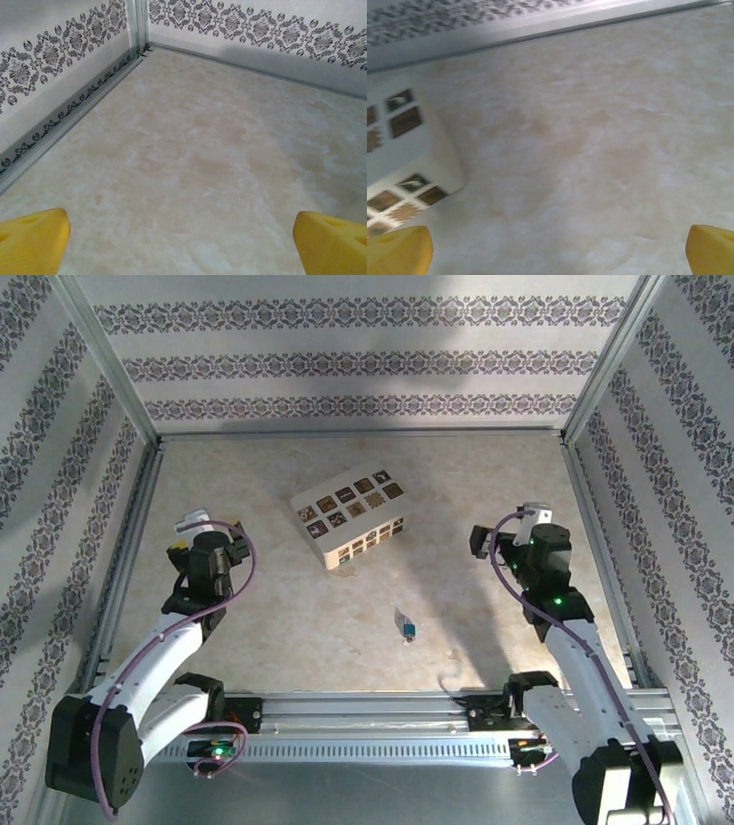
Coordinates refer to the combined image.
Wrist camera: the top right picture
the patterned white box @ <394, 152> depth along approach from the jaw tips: 177 millimetres.
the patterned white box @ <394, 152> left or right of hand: Left.
